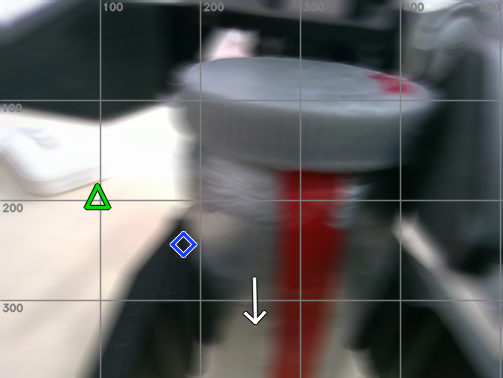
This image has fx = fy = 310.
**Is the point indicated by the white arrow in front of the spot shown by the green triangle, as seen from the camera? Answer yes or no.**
Yes

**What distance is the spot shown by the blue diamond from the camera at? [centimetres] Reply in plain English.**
I'd say 6.7 cm.

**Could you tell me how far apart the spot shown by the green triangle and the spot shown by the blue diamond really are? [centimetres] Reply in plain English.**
Straight line: 33.4 cm.

